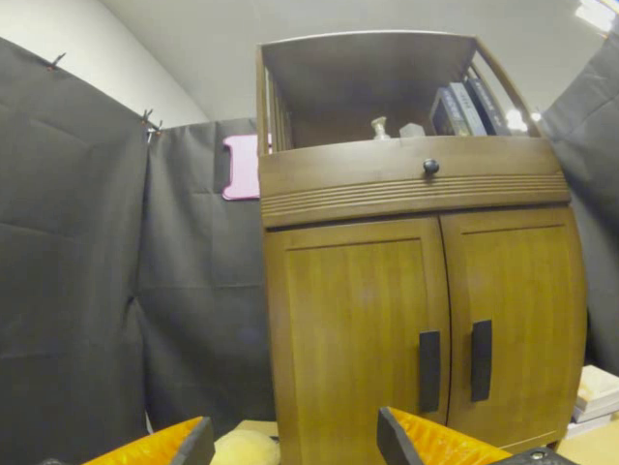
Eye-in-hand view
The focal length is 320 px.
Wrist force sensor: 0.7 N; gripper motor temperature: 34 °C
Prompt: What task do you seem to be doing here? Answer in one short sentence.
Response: You are facing a closed wooden cabinet, perhaps to open it, but the task isn't clear from this one photo.

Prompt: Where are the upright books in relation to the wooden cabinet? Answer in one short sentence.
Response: The books are standing in the open shelf at the top of the cabinet, on the right side.

Prompt: So how far is the spot at pixel (406,292) from the brown wooden shoe cabinet at (417,191) (meters)? A rough figure will do. Leave out the unit.
Response: 0.18

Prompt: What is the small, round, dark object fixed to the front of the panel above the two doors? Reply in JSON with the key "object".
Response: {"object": "knob"}

Prompt: Given the spot at pixel (467,64) and the spot at pixel (450,421), return the one farther from the camera.
Response: spot at pixel (467,64)

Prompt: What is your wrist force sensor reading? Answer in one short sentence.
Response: Your wrist force sensor reads 0.7 N.

